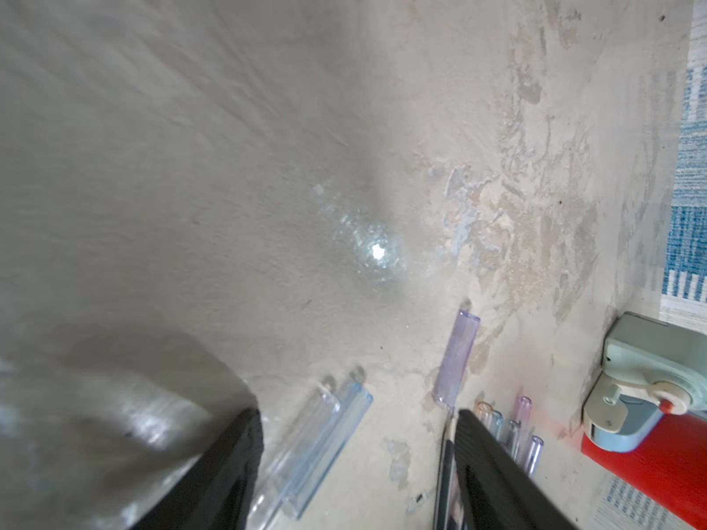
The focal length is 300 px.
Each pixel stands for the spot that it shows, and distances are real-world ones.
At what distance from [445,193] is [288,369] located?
0.290 feet

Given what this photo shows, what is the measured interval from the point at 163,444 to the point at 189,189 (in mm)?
63

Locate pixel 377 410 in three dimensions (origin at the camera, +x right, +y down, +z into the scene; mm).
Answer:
(10, 57, 127)

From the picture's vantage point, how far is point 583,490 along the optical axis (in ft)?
1.486

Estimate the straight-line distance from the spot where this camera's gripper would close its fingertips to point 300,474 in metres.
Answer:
0.034

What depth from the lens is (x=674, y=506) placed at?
317mm

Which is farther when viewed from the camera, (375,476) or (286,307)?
(375,476)

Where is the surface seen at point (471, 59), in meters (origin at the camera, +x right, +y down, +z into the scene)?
(0.047, -0.077, 0.115)

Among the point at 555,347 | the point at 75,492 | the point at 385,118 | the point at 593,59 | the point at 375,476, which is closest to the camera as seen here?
the point at 75,492

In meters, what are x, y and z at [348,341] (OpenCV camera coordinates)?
(-0.002, 0.026, 0.110)

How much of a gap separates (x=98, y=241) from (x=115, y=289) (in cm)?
1.0

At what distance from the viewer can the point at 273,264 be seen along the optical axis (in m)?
0.087

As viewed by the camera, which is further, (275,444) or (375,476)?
(375,476)

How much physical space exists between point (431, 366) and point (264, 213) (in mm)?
106

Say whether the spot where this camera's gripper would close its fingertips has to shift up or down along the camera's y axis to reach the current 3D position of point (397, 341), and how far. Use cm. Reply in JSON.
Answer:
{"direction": "up", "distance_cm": 1.8}

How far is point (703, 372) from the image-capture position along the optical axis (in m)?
0.271

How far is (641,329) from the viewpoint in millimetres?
316

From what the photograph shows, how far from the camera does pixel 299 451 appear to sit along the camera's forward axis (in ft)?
0.351

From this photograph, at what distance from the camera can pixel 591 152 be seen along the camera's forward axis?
0.201 meters

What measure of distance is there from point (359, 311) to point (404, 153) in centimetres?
5.6

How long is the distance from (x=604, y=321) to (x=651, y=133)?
7.01 inches

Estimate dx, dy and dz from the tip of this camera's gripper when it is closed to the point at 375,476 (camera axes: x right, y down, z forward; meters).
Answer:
(0.008, 0.042, 0.040)

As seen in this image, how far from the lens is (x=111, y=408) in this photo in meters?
0.072

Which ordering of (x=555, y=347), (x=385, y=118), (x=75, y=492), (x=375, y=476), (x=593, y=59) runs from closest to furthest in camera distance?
(x=75, y=492) < (x=385, y=118) < (x=375, y=476) < (x=593, y=59) < (x=555, y=347)

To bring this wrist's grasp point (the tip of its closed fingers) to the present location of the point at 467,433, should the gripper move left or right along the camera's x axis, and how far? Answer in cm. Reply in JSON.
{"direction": "right", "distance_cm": 3.0}

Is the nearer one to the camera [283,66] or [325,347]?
[283,66]

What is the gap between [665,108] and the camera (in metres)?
0.280
